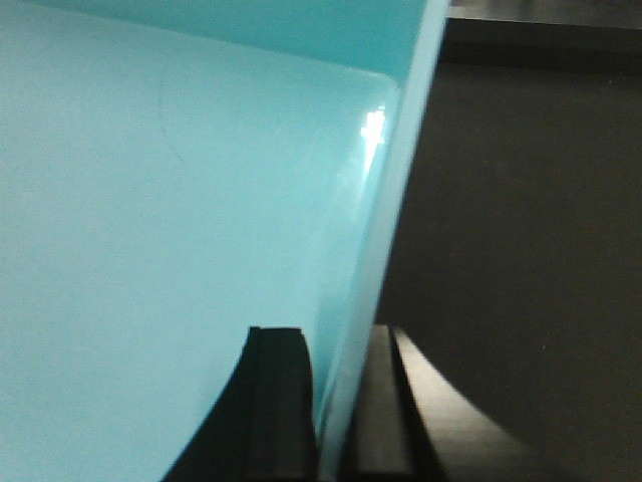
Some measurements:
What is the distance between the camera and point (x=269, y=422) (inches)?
3.1 inches
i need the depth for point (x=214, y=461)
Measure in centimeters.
6.9 centimeters
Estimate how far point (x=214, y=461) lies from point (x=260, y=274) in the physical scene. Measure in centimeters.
11.6 centimeters
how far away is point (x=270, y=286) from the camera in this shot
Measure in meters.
0.183 meters
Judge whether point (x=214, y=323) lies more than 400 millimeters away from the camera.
No
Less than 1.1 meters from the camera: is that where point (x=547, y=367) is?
Yes
